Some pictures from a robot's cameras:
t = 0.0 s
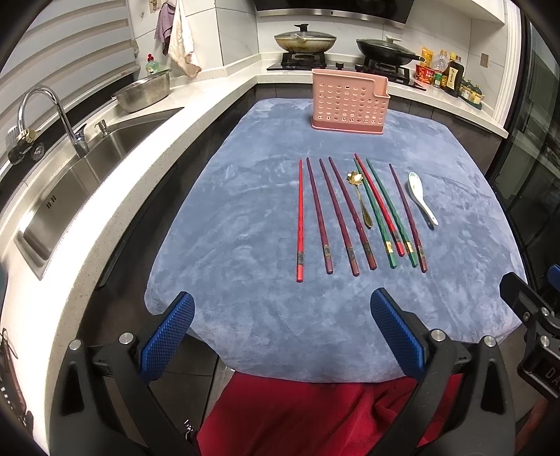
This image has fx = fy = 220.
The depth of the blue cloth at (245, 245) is 29.3 cm.
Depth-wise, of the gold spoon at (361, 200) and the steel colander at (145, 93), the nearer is the gold spoon.
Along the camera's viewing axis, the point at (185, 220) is 32.9 cm out.
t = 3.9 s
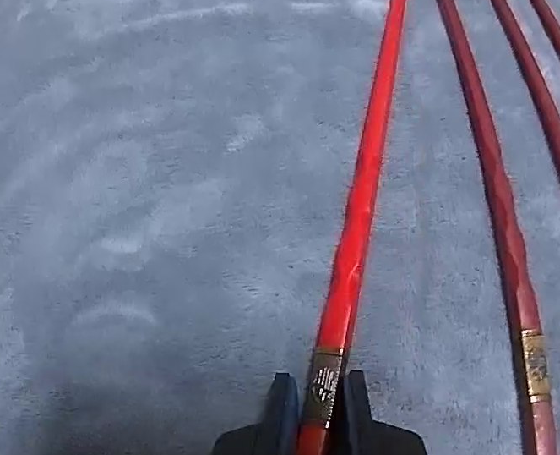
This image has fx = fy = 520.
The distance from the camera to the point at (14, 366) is 12.5 cm.
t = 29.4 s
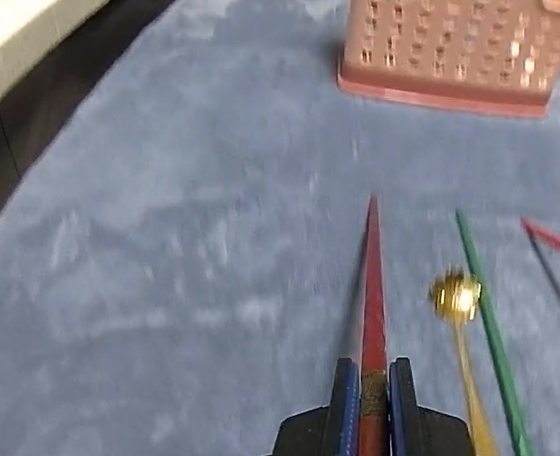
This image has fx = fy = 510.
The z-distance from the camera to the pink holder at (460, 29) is 34.0 cm.
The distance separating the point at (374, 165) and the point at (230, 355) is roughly 16.6 cm.
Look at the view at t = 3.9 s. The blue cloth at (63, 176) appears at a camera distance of 15.1 cm.
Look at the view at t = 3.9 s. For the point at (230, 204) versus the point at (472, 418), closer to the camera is the point at (472, 418).
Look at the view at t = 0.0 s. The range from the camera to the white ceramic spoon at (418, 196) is 31.9 cm.
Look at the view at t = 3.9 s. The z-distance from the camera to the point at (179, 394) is 12.3 cm.
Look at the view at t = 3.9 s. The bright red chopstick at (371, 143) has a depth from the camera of 15.7 cm.
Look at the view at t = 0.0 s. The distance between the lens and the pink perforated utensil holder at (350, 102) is 41.1 cm.
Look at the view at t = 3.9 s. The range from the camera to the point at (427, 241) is 14.2 cm.
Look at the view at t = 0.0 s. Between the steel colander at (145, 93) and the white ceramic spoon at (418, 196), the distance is 90.8 cm.
